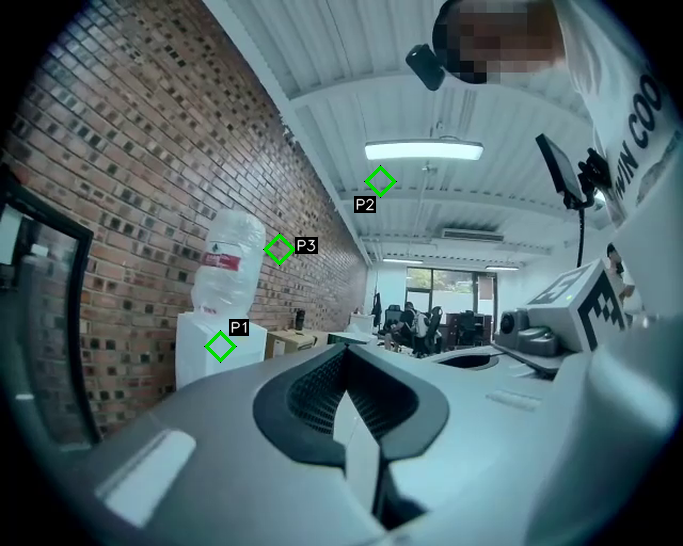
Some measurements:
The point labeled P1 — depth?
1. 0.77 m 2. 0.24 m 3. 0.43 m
3. 0.43 m
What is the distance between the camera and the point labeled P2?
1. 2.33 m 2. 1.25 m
1. 2.33 m
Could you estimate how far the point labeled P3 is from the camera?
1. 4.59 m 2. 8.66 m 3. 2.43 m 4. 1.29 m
4. 1.29 m
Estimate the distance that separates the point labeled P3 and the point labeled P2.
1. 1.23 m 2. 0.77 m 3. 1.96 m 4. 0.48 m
3. 1.96 m
